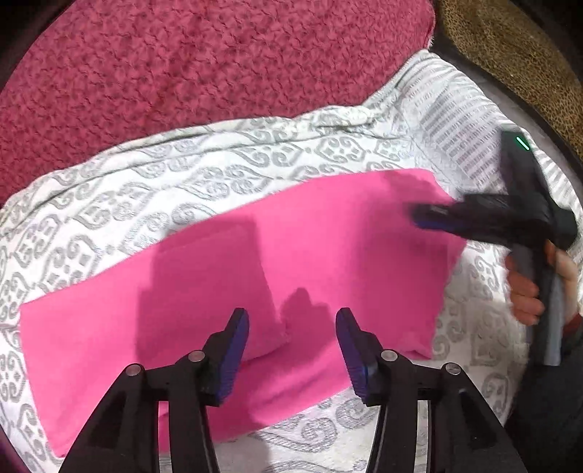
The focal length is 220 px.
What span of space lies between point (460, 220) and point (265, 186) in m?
0.219

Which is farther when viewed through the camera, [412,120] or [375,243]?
[412,120]

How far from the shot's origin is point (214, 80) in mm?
236

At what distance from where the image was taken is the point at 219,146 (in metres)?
0.262

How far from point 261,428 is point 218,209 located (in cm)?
19.8

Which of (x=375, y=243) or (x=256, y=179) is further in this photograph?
(x=256, y=179)

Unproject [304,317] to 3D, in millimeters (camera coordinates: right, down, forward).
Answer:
(9, 46, 159)

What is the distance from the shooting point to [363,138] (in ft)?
1.266

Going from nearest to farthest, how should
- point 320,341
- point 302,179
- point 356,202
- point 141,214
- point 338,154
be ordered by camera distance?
point 320,341 → point 141,214 → point 356,202 → point 302,179 → point 338,154

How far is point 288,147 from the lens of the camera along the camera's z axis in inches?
12.28

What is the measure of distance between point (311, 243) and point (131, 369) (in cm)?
17.1

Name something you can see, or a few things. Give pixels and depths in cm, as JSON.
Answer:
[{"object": "folded bright-pink fleece pants", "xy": [226, 276], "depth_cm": 17.0}]

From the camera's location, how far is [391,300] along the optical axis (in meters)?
0.177

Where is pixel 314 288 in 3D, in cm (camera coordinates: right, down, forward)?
(1.7, 2.6, 17.3)

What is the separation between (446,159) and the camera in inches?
13.78

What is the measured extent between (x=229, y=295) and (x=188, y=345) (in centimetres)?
4.9

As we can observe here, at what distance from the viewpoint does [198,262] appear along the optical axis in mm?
171

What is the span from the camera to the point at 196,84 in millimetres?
228
